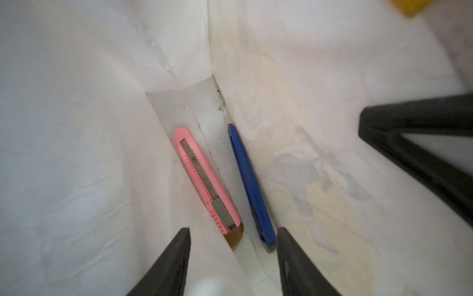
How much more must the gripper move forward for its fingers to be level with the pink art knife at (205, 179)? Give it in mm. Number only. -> 112
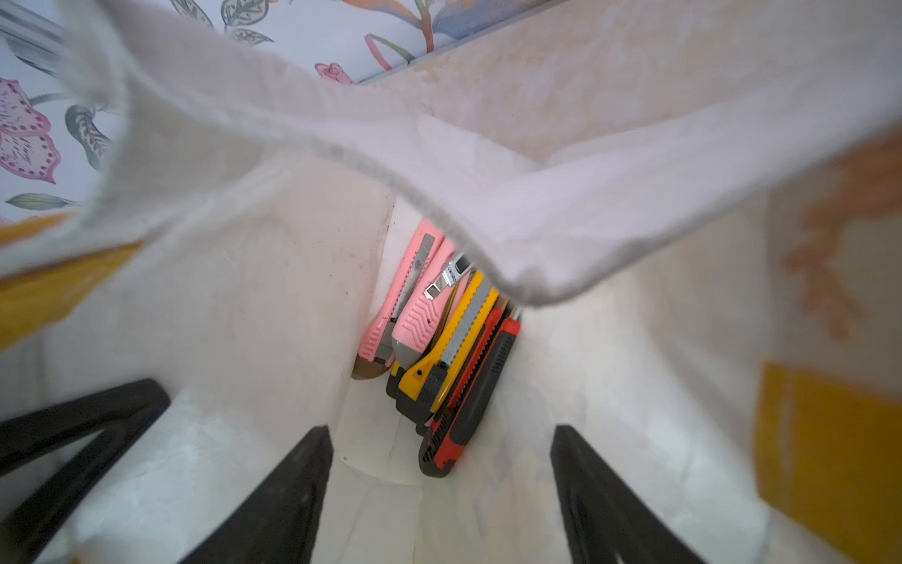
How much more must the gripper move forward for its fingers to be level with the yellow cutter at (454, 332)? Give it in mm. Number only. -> 139
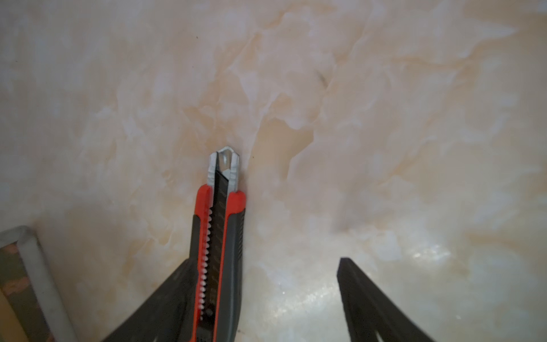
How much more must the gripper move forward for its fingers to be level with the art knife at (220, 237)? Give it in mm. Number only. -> 24
